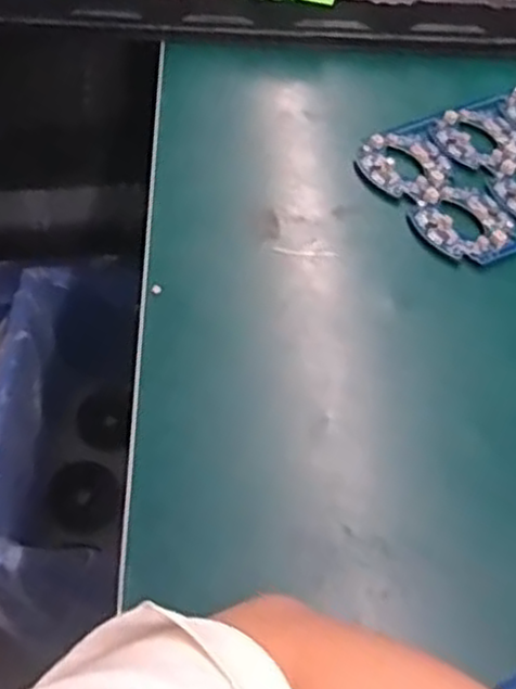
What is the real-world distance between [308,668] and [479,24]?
551 millimetres

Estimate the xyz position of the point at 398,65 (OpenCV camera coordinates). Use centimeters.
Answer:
(12.3, -24.8, 66.5)

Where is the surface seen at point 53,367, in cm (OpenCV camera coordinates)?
(-28.8, 2.6, 107.2)

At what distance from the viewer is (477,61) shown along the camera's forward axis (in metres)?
0.673

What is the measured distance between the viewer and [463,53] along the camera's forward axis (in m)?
0.669

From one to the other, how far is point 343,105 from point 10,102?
0.588 meters

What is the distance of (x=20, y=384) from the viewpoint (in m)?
0.995

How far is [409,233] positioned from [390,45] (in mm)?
218

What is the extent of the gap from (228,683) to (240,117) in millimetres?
532

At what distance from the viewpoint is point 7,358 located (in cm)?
98.6

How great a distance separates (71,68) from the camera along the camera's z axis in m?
1.050

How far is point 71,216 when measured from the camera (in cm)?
102.9

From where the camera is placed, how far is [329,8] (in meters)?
0.634

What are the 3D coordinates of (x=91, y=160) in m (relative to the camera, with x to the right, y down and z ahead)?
(-0.219, -0.245, 0.969)

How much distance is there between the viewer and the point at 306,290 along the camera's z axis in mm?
691

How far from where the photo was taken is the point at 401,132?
1.954ft
